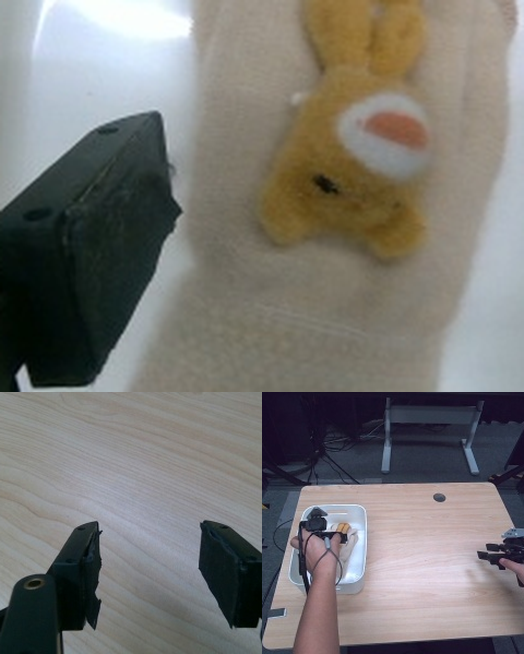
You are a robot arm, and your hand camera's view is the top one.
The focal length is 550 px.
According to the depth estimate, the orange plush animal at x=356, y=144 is 13 cm from the camera.
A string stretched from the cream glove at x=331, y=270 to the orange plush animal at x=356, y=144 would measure 3 cm.
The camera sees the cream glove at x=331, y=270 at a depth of 14 cm.
